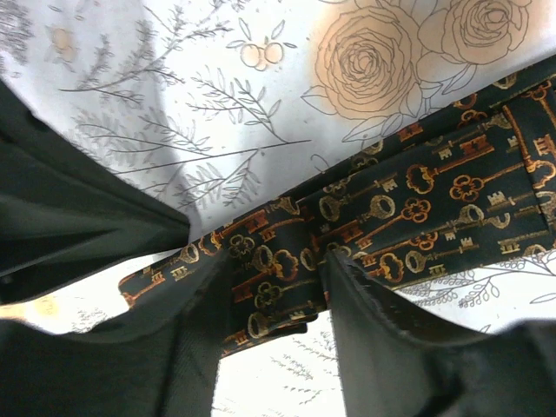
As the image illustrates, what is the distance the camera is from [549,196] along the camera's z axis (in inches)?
4.95

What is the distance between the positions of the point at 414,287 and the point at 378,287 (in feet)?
0.224

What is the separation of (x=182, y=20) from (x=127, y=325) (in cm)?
14.0

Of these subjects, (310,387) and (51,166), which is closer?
(51,166)

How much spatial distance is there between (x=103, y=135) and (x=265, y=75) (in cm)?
9.6

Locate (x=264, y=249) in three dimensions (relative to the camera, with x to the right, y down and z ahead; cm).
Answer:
(-0.5, 1.7, 15.1)

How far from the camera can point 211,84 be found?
6.66 inches

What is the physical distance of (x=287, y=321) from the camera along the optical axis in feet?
0.486

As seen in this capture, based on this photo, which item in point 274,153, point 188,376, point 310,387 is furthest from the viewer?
point 310,387

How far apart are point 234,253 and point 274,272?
0.065 ft

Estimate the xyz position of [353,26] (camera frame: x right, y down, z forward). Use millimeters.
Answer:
(29, -69, 143)

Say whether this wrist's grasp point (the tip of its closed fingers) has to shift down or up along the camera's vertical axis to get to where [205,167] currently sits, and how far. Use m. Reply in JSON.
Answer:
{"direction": "up", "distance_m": 0.040}

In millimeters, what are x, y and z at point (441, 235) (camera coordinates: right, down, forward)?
(64, 11, 145)

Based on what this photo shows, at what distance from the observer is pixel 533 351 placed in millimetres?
32

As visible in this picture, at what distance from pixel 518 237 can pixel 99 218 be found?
15.4cm

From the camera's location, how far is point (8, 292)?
14.7cm

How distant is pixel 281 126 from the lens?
0.534ft

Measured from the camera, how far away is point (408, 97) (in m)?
0.142

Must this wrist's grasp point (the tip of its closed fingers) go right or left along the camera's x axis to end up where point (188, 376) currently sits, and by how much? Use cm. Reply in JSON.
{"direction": "left", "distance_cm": 1.9}

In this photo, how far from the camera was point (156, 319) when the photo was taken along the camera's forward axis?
79mm

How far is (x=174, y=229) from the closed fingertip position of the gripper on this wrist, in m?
0.053

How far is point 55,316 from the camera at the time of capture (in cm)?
25.3

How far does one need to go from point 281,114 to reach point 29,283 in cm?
12.5

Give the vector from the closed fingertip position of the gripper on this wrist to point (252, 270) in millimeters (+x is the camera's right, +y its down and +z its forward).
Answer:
(-11, 5, 5)

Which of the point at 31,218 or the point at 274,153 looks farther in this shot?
the point at 274,153

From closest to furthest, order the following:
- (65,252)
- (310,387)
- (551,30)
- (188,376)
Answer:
(188,376)
(551,30)
(65,252)
(310,387)

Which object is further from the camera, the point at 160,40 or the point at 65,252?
the point at 160,40
